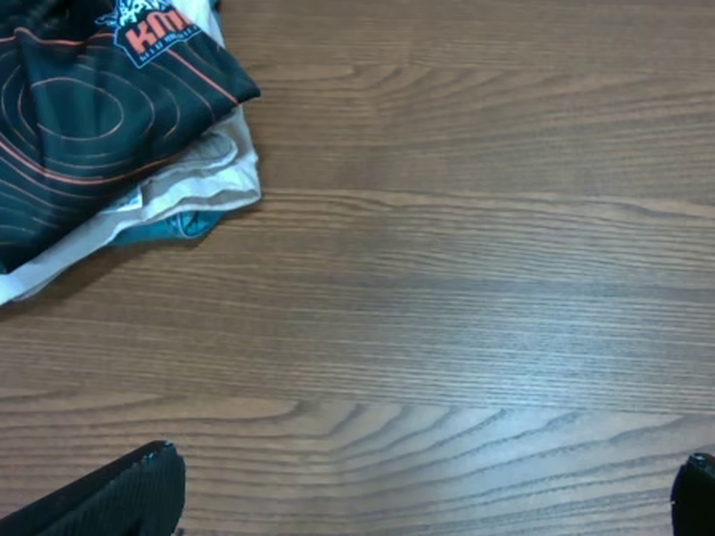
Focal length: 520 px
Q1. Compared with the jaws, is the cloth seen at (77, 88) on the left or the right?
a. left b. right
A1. a

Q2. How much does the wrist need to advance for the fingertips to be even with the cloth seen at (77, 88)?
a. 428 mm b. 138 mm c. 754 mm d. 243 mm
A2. d

